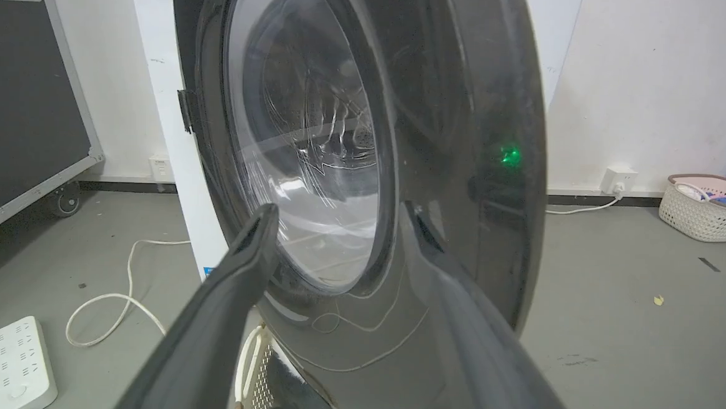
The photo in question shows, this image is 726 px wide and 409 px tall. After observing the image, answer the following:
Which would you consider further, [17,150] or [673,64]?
[673,64]

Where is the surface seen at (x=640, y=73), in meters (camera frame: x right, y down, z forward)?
(0.875, -0.412, 0.950)

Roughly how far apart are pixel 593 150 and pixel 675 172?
0.365 meters

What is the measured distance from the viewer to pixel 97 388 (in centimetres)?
52.9

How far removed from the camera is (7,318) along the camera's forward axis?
635 millimetres

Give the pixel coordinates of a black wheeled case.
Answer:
[5, 100]

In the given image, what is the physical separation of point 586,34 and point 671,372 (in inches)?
34.91

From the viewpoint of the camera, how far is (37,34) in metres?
0.780

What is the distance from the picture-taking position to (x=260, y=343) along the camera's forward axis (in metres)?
0.480

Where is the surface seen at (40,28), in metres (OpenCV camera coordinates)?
(-0.965, -0.528, 0.789)

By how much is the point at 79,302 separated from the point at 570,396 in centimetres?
108.7

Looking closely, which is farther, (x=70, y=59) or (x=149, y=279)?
(x=70, y=59)

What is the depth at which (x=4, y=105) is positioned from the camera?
0.706 meters

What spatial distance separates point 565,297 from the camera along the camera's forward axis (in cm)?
79.3

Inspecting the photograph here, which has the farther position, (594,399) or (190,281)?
(190,281)

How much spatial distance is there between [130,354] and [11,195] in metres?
0.615

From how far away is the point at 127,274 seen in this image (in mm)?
777

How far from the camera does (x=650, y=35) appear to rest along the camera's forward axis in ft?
2.922
